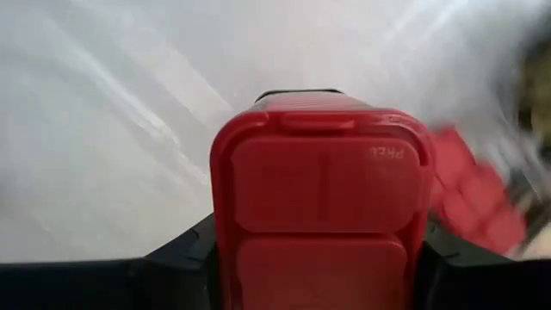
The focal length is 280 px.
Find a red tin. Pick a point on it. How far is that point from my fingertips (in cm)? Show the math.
Where the fingertips would meet: pixel (306, 204), depth: about 10.9 cm
Red tin: pixel (320, 202), depth: about 6.1 cm
Ahead = object depth - fingertip depth = 6.1 - 10.9 = -4.8 cm
Right of the fingertips: about -0.2 cm
Down from the fingertips: about -0.8 cm
Straight-line distance = sqrt(ahead^2 + right^2 + down^2) = sqrt((-4.8)^2 + (-0.2)^2 + (-0.8)^2) = 4.9 cm
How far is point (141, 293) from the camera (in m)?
0.037
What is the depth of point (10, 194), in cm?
25.7
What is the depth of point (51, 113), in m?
0.255
